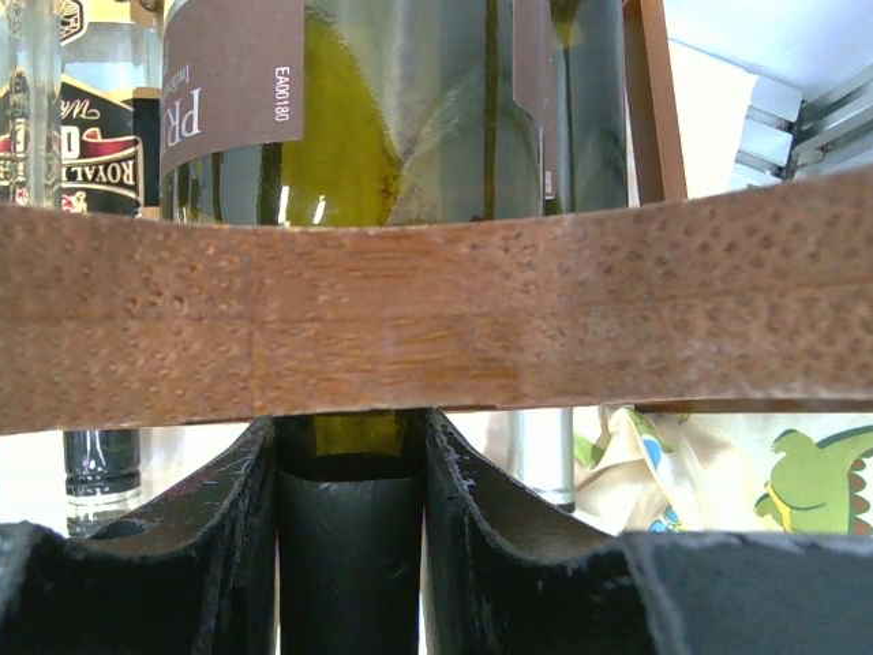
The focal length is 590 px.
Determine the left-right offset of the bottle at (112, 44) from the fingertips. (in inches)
3.6 inches to the left
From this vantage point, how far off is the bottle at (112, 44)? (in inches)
approx. 8.6 inches
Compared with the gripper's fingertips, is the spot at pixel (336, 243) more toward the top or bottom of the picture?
top
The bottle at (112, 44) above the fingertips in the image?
yes
